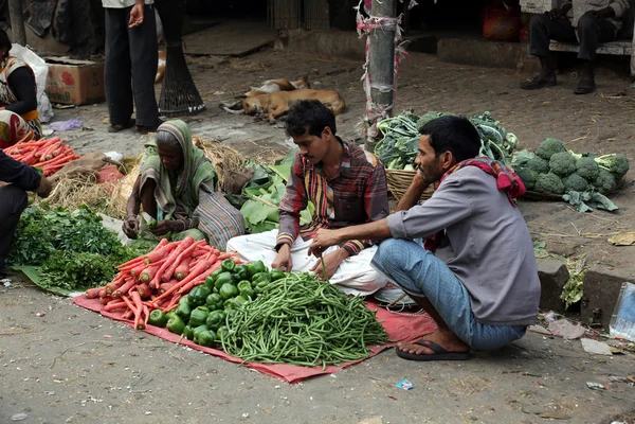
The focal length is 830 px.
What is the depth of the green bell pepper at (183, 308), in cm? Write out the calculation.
Opposite edges: (187, 294), (180, 317)
Physical span ≈ 12.4 cm
Apparent span = √((187 − 180)² + (317 − 294)²) = 24 px
Depth = focal length × physical span / apparent span = 830 × 12.4 / 24 = 428.8 cm
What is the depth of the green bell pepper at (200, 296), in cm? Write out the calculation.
Opposite edges: (191, 302), (208, 288)
Physical span ≈ 12.2 cm
Apparent span = √((208 − 191)² + (302 − 288)²) = 22 px
Depth = focal length × physical span / apparent span = 830 × 12.2 / 22 = 460.3 cm
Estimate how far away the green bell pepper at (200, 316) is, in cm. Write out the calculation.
Opposite edges: (198, 306), (198, 326)
Physical span ≈ 9.9 cm
Apparent span = 326 − 306 = 20 px
Depth = focal length × physical span / apparent span = 830 × 9.9 / 20 = 410.9 cm
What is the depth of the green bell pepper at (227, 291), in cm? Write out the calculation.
Opposite edges: (218, 291), (237, 291)
Physical span ≈ 10.0 cm
Apparent span = 237 − 218 = 19 px
Depth = focal length × physical span / apparent span = 830 × 10.0 / 19 = 436.8 cm
